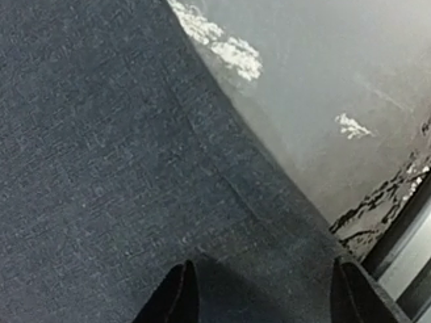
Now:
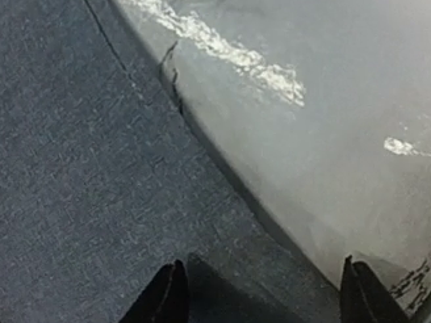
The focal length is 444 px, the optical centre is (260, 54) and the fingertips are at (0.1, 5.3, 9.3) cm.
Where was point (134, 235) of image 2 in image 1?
[101, 137]
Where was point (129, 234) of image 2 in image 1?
[96, 136]
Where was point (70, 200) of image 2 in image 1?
[36, 102]
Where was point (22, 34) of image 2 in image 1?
out of view
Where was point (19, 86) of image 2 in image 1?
out of view
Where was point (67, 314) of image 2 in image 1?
[23, 229]
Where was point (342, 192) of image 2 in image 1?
[318, 92]
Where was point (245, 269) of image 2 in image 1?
[218, 168]
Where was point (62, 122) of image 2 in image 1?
[36, 20]
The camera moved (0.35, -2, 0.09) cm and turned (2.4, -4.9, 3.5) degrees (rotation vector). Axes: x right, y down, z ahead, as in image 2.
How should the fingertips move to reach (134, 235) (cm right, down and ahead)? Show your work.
Match in image 1: (101, 137)
Lens distortion: too large to triangulate
Estimated depth ≈ 10.4 cm
Right of the camera ≈ -3.2 cm
Down from the camera ≈ 4.6 cm
Offset = (right, down, depth) - fingertips = (-3.2, 4.6, 10.4) - (0.1, 5.3, 9.3) = (-3.3, -0.7, 1.1) cm
Would the fingertips close on that exact spot? maybe
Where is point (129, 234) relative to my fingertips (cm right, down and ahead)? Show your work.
Match in image 1: (96, 136)
Lens distortion: too large to triangulate
Estimated depth ≈ 10.4 cm
Right of the camera ≈ -3.4 cm
Down from the camera ≈ 4.6 cm
Offset = (right, down, depth) - fingertips = (-3.4, 4.6, 10.4) - (0.1, 5.3, 9.3) = (-3.5, -0.7, 1.1) cm
Would the fingertips close on that exact spot? maybe
